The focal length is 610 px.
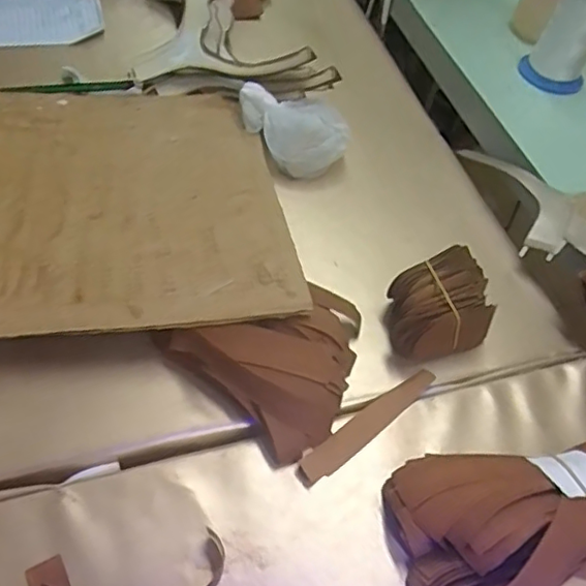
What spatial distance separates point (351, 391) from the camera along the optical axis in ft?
1.41

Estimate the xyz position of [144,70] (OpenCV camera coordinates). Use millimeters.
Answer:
(-140, -209, 578)

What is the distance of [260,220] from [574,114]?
1.198 ft

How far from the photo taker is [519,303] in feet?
1.65

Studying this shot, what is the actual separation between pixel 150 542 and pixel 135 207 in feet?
0.82

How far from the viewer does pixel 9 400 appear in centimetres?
38.9

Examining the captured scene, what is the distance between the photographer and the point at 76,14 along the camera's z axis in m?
0.63

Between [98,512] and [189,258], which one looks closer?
[98,512]

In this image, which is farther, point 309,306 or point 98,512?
point 309,306

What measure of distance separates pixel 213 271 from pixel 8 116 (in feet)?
0.83

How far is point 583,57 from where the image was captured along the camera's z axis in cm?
61.6

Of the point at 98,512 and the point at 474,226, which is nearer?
the point at 98,512

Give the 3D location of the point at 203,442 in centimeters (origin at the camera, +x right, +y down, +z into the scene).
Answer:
(-5.9, 9.8, 39.9)

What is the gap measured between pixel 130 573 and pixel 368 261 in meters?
0.29

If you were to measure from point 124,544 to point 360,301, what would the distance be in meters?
0.24

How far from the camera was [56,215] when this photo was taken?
1.524 ft

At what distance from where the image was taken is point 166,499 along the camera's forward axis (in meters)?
0.36

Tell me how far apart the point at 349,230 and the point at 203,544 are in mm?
279

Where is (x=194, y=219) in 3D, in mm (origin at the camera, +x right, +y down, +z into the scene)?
(-76, -57, 475)

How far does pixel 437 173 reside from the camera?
0.57 metres

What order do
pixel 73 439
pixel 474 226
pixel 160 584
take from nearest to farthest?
1. pixel 160 584
2. pixel 73 439
3. pixel 474 226

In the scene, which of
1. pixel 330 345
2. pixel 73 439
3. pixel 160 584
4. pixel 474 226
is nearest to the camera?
pixel 160 584

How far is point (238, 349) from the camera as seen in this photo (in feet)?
1.34
